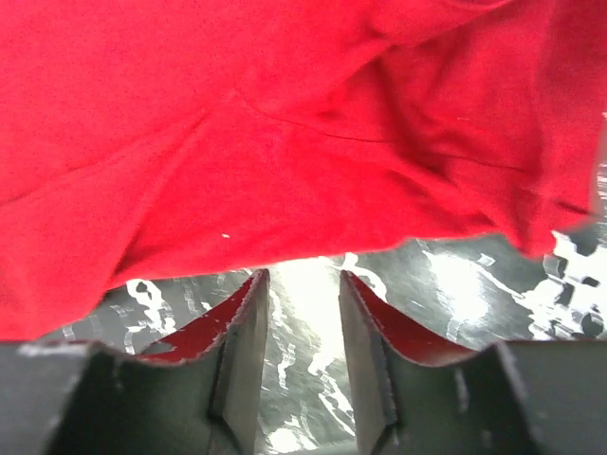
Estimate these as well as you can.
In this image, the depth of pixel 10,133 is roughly 30 centimeters.
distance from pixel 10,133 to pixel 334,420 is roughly 35 centimeters
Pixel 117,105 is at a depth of 27 centimeters.
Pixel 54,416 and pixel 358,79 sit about 23 centimeters from each other.
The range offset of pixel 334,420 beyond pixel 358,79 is 8 centimeters.
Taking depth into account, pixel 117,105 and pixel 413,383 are 29 centimeters apart.
